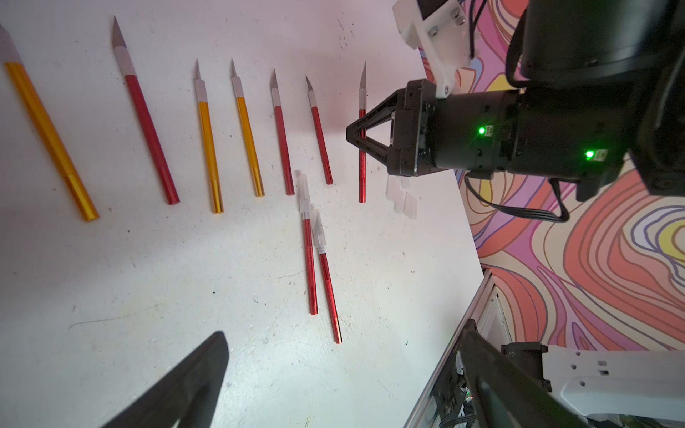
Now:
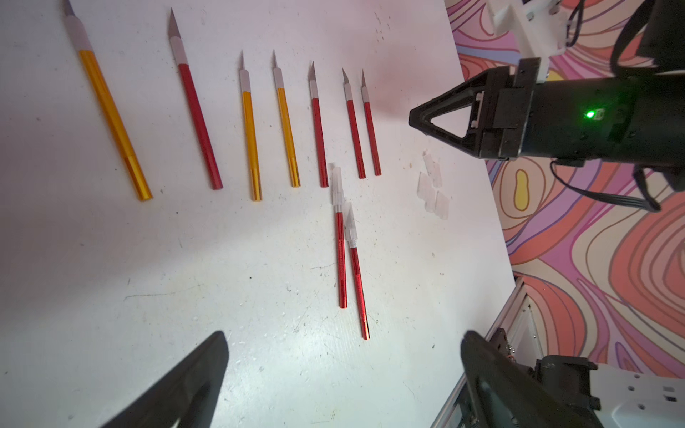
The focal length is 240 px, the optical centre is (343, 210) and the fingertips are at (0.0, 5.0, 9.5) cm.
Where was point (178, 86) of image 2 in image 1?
[125, 97]
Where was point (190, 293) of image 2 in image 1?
[147, 314]
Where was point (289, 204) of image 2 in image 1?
[253, 214]
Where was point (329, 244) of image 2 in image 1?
[297, 251]
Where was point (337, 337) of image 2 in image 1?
[309, 344]
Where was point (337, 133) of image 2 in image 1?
[302, 140]
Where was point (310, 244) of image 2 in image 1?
[278, 253]
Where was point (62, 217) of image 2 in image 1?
out of view
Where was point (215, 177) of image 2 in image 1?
[171, 191]
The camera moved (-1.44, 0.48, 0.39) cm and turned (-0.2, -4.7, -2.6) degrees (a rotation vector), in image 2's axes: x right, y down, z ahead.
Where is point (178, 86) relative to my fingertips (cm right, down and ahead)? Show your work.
Match in image 1: (125, 97)
Lens distortion: small
With the camera's turn undone = (125, 97) rotated by (0.2, 4.7, 2.6) degrees = (163, 95)
Parallax in x = 163 − 178 = -15 px
Pixels from centre = 163 − 343 = -180 px
Depth = (focal length × move right − pixels from centre × move ahead) / parallax = (240 × (-1.44) − (-180) × 0.39) / (-15) = (-345.6 − (-70.2)) / (-15) = -275.4 / (-15) = 18.4 cm
Right of the camera ≈ -12.7 cm
Down from the camera ≈ -9.0 cm
Offset = (right, down, depth) − fingertips = (-12.7, -9.0, 18.4) − (0.0, 5.0, 9.5) = (-12.7, -14.0, 8.9) cm
Between the fingers? no
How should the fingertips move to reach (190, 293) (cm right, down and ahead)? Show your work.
Match in image 1: (147, 314)
Lens distortion: small
With the camera's turn undone = (147, 314) rotated by (0.2, 4.7, 2.6) degrees = (174, 299)
Parallax in x = 174 − 190 = -16 px
Pixels from centre = 174 − 343 = -169 px
Depth = (focal length × move right − pixels from centre × move ahead) / parallax = (240 × (-1.44) − (-169) × 0.39) / (-16) = (-345.6 − (-65.91)) / (-16) = -279.69 / (-16) = 17.5 cm
Right of the camera ≈ -11.2 cm
Down from the camera ≈ 5.7 cm
Offset = (right, down, depth) − fingertips = (-11.2, 5.7, 17.5) − (0.0, 5.0, 9.5) = (-11.2, 0.7, 8.0) cm
Between the fingers? no
